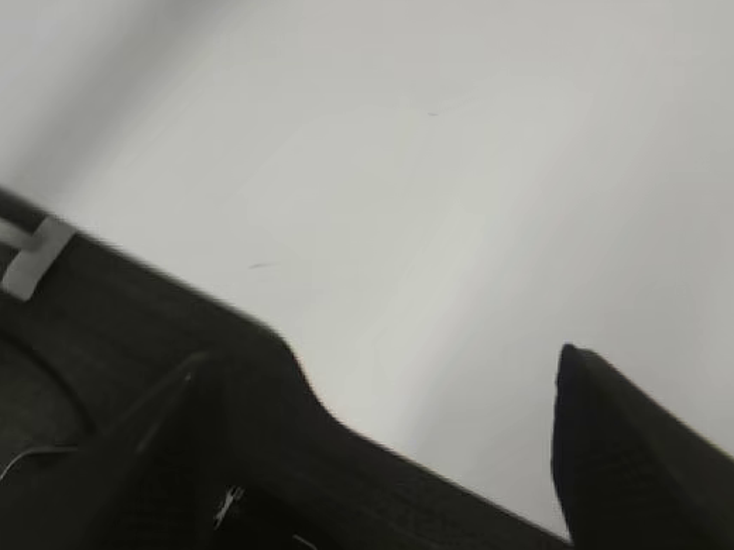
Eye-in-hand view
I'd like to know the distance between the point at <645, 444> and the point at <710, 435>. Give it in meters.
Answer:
The actual distance between the point at <645, 444> and the point at <710, 435> is close to 0.245 m.
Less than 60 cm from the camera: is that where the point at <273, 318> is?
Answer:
yes
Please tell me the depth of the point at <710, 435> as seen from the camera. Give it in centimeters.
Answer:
Seen from the camera, the point at <710, 435> lies at a depth of 29.8 cm.
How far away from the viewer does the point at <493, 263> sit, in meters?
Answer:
The estimated depth of the point at <493, 263> from the camera is 0.336 m.
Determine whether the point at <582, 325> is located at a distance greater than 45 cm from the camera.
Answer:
no
